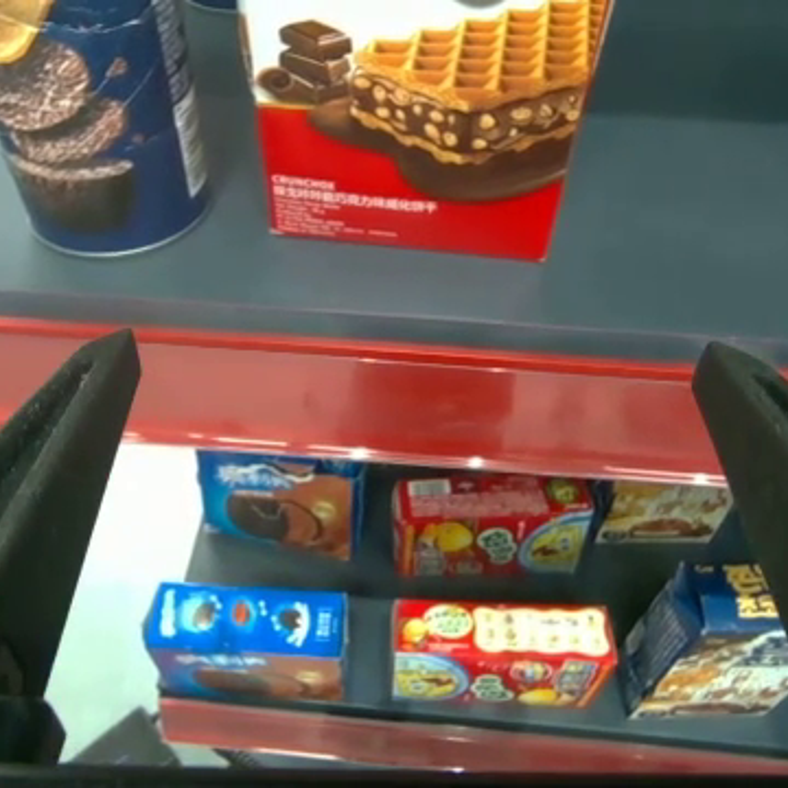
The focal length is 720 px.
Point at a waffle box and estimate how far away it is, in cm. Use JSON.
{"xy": [419, 97], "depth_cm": 19.9}
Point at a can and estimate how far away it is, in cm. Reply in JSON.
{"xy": [75, 64], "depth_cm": 19.4}
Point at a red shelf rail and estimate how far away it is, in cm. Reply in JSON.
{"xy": [366, 401], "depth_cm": 22.2}
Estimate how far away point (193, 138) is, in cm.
23.0
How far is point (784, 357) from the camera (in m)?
0.22
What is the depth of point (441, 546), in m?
0.57
